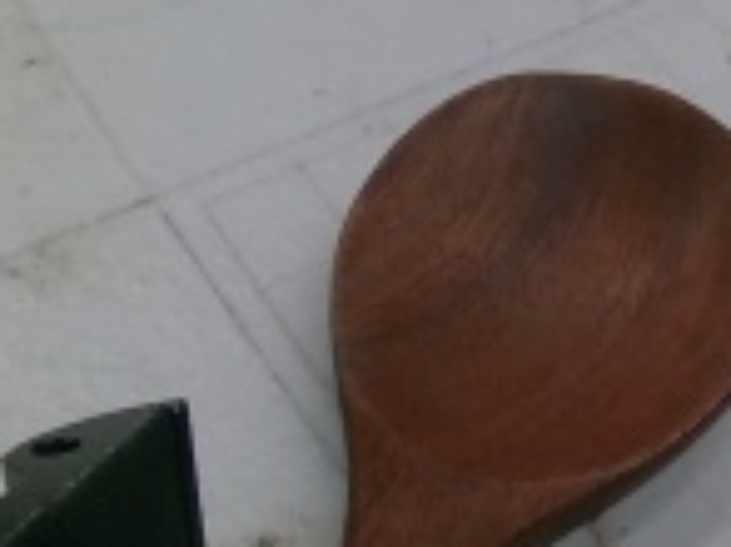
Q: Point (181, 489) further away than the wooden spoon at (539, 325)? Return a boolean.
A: false
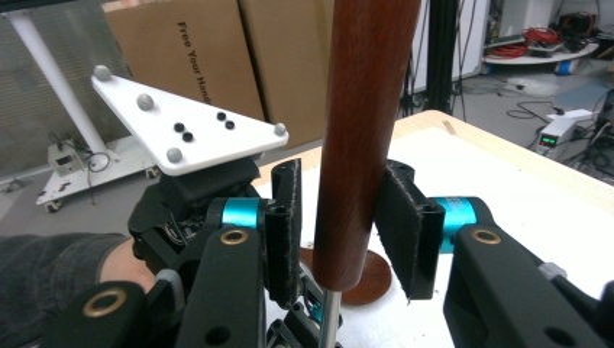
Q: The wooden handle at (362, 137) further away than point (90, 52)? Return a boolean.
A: false
